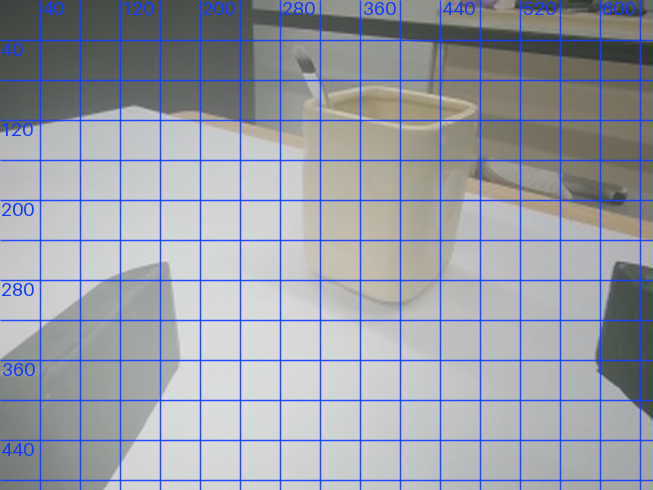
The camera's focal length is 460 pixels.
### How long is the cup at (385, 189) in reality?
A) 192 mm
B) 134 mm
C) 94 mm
B

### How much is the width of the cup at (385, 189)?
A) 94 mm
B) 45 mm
A

